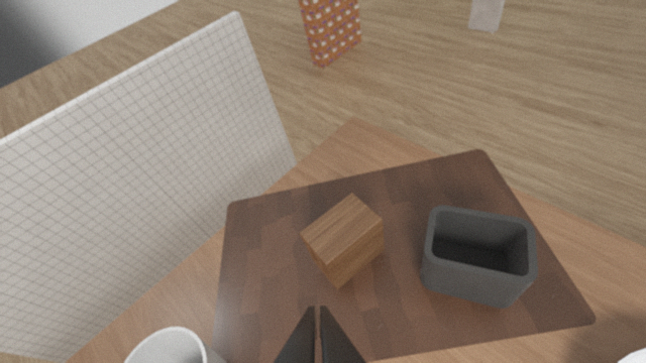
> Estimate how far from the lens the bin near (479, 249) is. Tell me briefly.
Roughly 14.7 in.
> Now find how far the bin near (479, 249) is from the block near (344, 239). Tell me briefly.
About 7.0 in, straight-line.
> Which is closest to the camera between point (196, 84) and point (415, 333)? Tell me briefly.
point (415, 333)
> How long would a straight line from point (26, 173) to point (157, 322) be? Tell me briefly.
About 15.2 in, straight-line.
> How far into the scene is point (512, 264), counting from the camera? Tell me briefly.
Estimated at 13.2 in.
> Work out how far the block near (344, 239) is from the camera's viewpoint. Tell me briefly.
The camera is 13.1 in from the block near (344, 239).
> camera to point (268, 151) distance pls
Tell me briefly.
About 36.1 in.
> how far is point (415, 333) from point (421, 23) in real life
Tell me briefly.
Roughly 100.8 in in a straight line.
